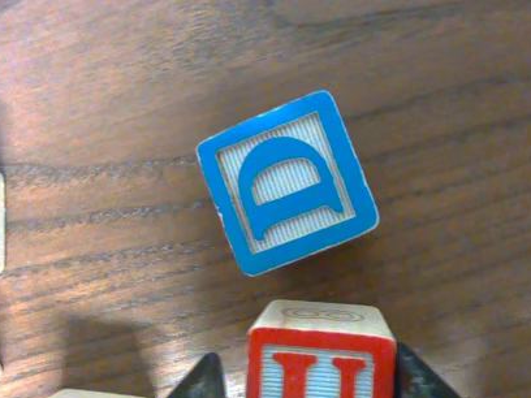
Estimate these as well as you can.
Does the cube at column 281, row 169 fit in 1 cm of space side to side? Return a boolean. False
Work out how far the cube at column 281, row 169 is from the camera's viewpoint. Answer in centimetres. 8.6 cm
